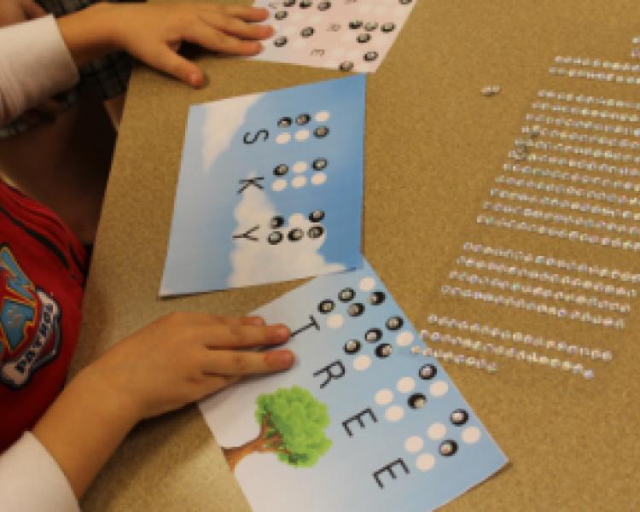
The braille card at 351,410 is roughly 170 mm across.
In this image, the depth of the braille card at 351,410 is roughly 691 mm.
